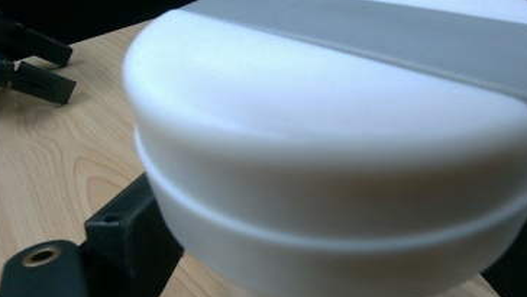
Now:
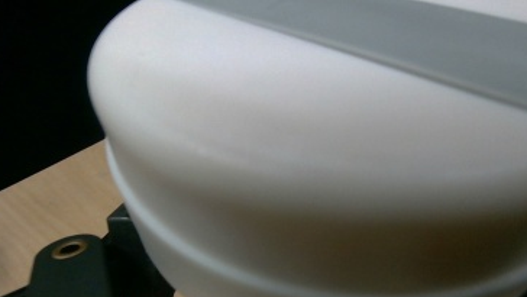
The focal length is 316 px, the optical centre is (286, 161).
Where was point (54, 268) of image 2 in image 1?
on the gripper
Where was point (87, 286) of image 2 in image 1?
on the gripper
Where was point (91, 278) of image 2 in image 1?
on the gripper
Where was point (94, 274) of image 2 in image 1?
on the gripper
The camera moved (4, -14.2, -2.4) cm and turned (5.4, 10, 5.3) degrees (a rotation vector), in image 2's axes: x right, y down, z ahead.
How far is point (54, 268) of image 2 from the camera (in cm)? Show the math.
In image 1: it moves with the camera, so can't triangulate
Depth ≈ 6.1 cm
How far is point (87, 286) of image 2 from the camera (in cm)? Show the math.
In image 1: it moves with the camera, so can't triangulate
Depth ≈ 5.7 cm
